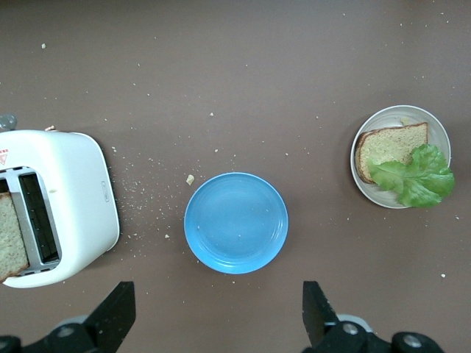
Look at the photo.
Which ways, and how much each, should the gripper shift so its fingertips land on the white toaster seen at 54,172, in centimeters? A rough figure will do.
24 cm to the left, 5 cm up and 23 cm forward, gripper frame.
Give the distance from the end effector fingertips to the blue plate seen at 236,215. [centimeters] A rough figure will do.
The fingertips are 39 cm from the blue plate seen at 236,215.
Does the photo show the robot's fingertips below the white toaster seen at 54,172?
Yes.
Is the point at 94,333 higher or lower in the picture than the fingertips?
In the picture, the point at 94,333 appears lower than the fingertips.
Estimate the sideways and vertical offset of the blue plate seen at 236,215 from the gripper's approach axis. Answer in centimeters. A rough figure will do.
Aligning the claw with the blue plate seen at 236,215 in the gripper's frame takes 1 cm to the right and 4 cm down.
